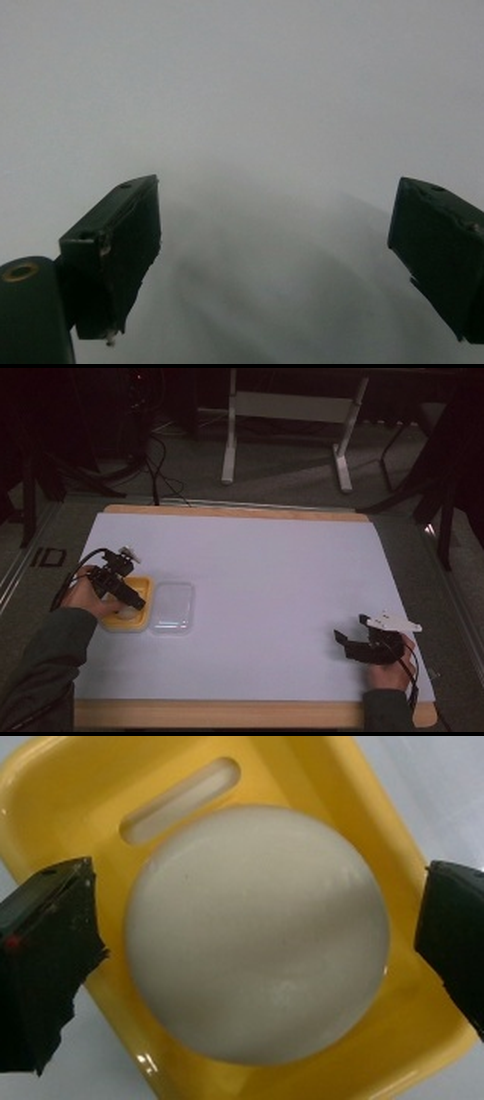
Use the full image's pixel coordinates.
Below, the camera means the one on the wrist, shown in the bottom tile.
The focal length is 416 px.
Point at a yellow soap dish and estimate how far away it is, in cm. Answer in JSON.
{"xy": [102, 763], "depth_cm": 11.8}
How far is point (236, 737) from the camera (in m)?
0.129
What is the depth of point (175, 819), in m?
0.132
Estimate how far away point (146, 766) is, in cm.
12.8
